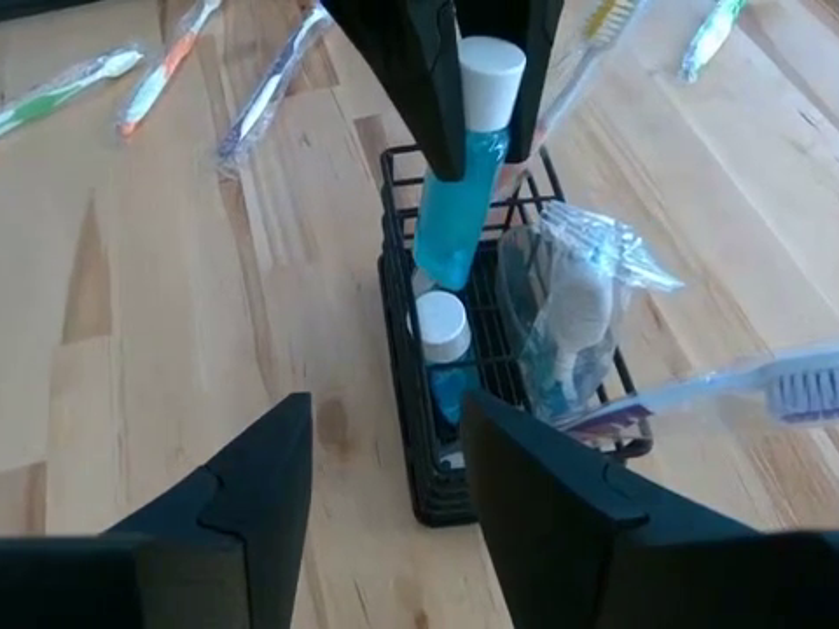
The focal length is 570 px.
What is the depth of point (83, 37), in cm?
48.1
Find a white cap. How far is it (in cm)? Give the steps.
Location: (492, 58)
Opposite edges: (492, 37), (492, 130)
Size in pixels = 130 - 37 = 93 px
Physical size ≈ 2.7 cm
Distance from the camera = focal length * physical size / size in pixels = 570 * 2.7 / 93 = 16.5 cm
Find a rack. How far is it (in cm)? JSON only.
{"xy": [444, 481], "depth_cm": 24.8}
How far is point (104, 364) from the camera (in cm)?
32.8
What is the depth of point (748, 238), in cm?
33.9
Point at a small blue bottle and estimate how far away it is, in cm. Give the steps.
Location: (457, 200)
Opposite edges: (435, 282), (498, 38)
Size in pixels = sqrt((498 - 435)^2 + (282 - 38)^2) = 252 px
Physical size ≈ 8.5 cm
Distance from the camera = focal length * physical size / size in pixels = 570 * 8.5 / 252 = 19.2 cm
